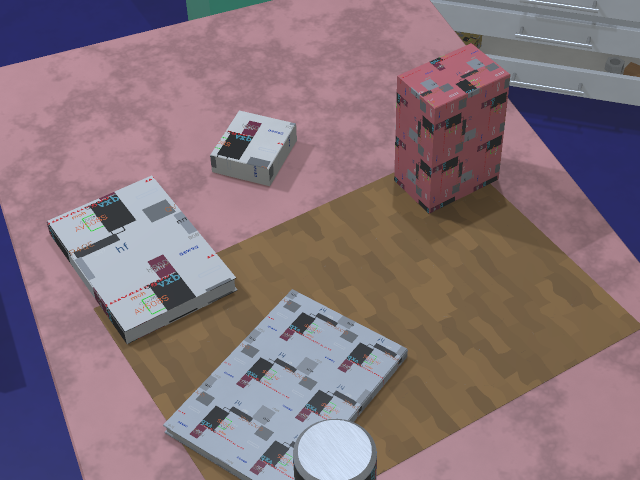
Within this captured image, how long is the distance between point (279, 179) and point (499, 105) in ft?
0.85

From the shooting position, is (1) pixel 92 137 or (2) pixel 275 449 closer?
(2) pixel 275 449

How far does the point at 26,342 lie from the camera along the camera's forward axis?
2.39 m

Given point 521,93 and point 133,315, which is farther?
point 521,93

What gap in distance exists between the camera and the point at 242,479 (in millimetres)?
1069

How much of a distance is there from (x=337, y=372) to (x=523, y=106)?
183.9 cm

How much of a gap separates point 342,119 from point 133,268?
1.086ft

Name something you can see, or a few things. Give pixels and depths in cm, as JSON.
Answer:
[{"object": "box", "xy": [450, 126], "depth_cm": 122.3}]

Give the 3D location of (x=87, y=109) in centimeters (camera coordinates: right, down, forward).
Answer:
(-27.6, -15.5, 143.4)

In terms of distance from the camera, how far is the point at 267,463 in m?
1.07

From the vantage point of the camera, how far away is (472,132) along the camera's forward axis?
1250mm

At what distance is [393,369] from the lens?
114.3cm

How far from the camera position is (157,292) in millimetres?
1202

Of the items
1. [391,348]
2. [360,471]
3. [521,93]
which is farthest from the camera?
[521,93]

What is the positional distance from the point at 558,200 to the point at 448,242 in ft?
0.45

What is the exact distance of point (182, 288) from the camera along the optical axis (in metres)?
1.21

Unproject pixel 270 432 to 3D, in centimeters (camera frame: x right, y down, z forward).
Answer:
(-4.5, 17.4, 109.0)

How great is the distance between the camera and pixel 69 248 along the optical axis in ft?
4.09
